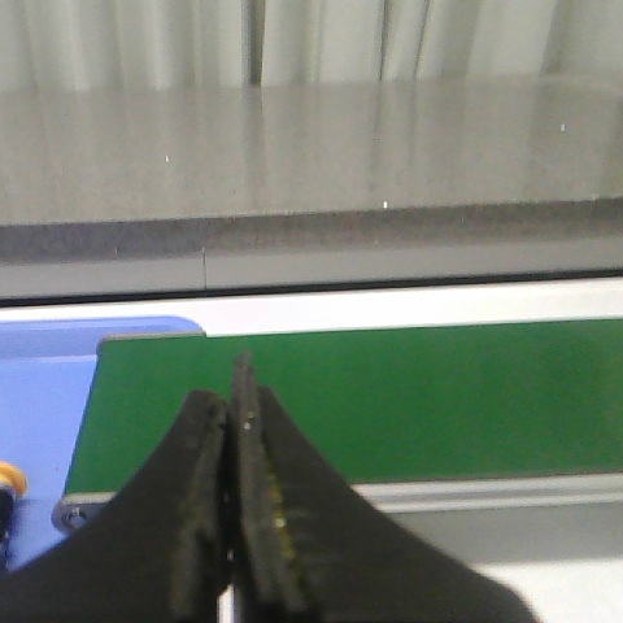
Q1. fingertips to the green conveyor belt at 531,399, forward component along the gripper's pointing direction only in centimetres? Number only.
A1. 24.7

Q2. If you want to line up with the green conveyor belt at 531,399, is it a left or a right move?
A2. right

